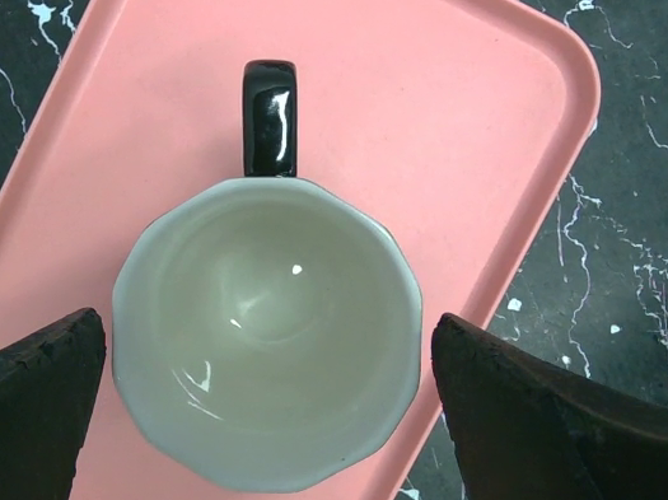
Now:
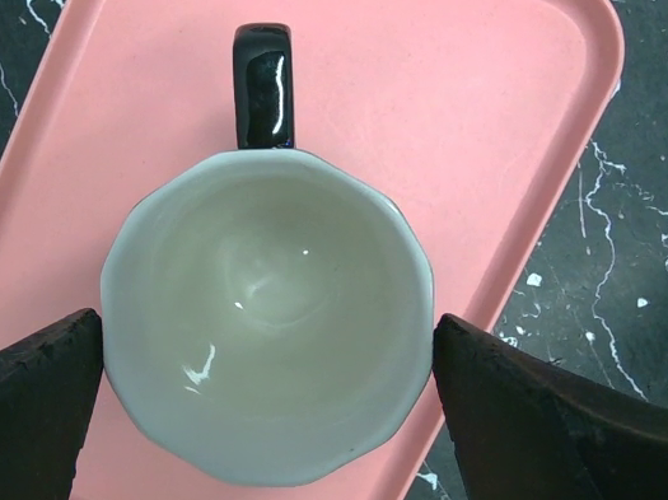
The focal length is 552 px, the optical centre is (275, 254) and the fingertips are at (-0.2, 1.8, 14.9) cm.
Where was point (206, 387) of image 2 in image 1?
[204, 398]
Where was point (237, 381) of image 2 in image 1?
[232, 393]
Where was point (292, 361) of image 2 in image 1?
[284, 376]
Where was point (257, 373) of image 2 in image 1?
[255, 382]
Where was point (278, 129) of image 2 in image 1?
[281, 158]
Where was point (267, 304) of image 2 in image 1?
[261, 321]
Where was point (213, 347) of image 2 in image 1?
[208, 362]
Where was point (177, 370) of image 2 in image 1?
[177, 381]
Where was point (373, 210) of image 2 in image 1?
[366, 235]
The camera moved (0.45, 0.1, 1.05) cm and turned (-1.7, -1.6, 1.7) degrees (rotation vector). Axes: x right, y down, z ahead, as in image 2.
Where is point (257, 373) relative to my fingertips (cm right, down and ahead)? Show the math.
Match in image 1: (255, 382)
Lens distortion: small
Corrected for the turn = (255, 382) rotated by (1.7, 1.6, -1.7) degrees = (274, 365)
Shift in x = 274 − 257 = 17 px
Pixels from centre = 274 − 275 = -1 px
Depth = (focal length × move right − pixels from centre × move ahead) / shift = (552 × 0.45 − (-1) × 1.05) / 17 = (248.4 − (-1.05)) / 17 = 249.45 / 17 = 14.7 cm
Right of the camera = (x − centre x) × depth / focal length = (257 − 275) × 14.7 / 552 = -0.5 cm
Down from the camera = (y − centre y) × depth / focal length = (373 − 254) × 14.7 / 552 = 3.2 cm
Offset = (right, down, depth) − fingertips = (-0.5, 3.2, 14.7) − (-0.2, 1.8, 14.9) = (-0.3, 1.4, -0.2) cm
Between the fingers? yes
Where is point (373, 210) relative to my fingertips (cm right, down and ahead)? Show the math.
Match in image 1: (366, 235)
Lens distortion: small
Corrected for the turn = (366, 235) rotated by (1.7, 1.6, -1.7) degrees = (381, 216)
Shift in x = 381 − 373 = 8 px, too small to triangulate
Estimated depth ≈ 12.9 cm
Right of the camera = (x − centre x) × depth / focal length = (373 − 275) × 12.9 / 552 = 2.3 cm
Down from the camera = (y − centre y) × depth / focal length = (210 − 254) × 12.9 / 552 = -1.0 cm
Offset = (right, down, depth) − fingertips = (2.3, -1.0, 12.9) − (-0.2, 1.8, 14.9) = (2.5, -2.8, -2.0) cm
Between the fingers? no
